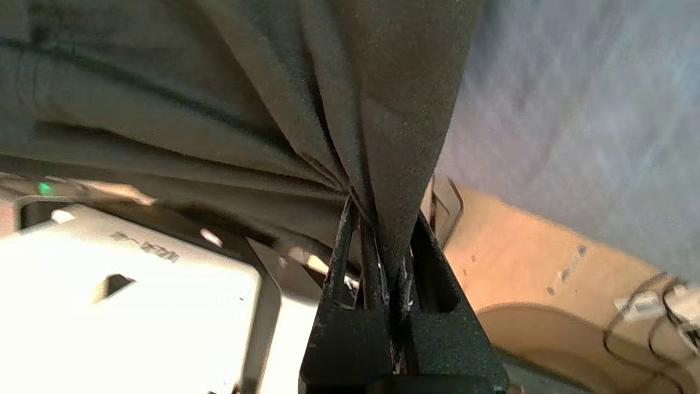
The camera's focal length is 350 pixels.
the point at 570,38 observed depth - 11.4 centimeters
